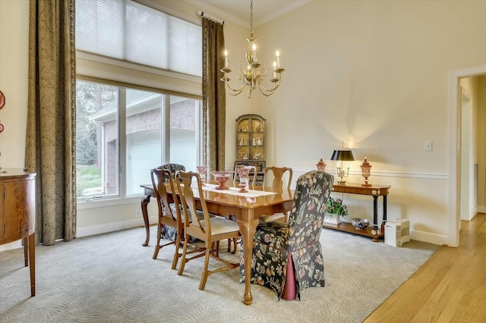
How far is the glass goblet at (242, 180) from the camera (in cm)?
285.2
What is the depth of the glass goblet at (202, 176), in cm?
329.9
